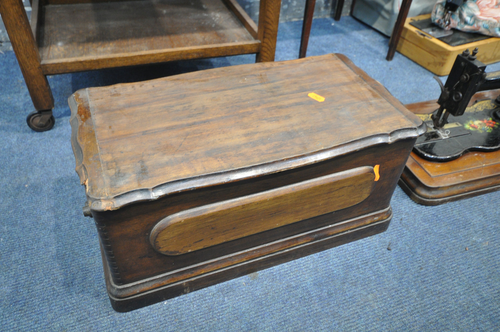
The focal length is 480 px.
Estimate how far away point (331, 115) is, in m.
0.697
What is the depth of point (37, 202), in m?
0.840
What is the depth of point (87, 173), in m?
0.597
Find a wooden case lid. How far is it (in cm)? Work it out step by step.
Pixel: (226, 126)
Edges: (74, 149), (396, 101)
Apparent span = sqrt((396 - 74)^2 + (149 - 101)^2) = 326 px
Physical span ≈ 45.4 cm
Distance from the camera = focal length * physical span / apparent span = 480 * 45.4 / 326 = 66.8 cm
